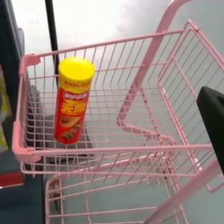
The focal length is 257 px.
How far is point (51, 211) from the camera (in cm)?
103.1
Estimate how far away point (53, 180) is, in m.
1.065
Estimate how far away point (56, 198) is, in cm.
102.1
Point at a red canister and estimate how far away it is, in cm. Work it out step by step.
Location: (73, 100)
Edges: (57, 99), (88, 102)
Apparent size = √((88 - 57)² + (102 - 99)²) = 31 px
Real size ≈ 6.3 cm
Distance = focal length × real size / apparent size = 257 × 6.3 / 31 = 52.2 cm
